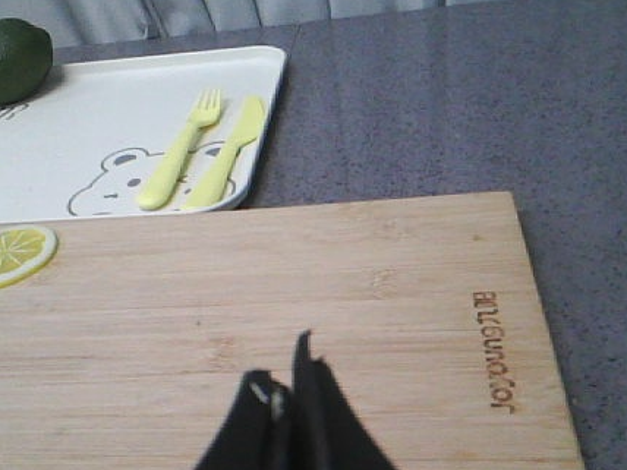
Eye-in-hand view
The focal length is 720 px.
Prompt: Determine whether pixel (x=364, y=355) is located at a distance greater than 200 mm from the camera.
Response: yes

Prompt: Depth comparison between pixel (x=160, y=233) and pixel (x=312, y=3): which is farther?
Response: That's pixel (x=312, y=3).

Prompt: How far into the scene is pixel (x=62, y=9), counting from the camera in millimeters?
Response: It's 745 mm away.

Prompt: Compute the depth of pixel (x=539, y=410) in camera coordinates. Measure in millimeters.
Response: The camera is 281 mm from pixel (x=539, y=410).

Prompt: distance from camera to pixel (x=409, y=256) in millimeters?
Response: It's about 366 mm away.

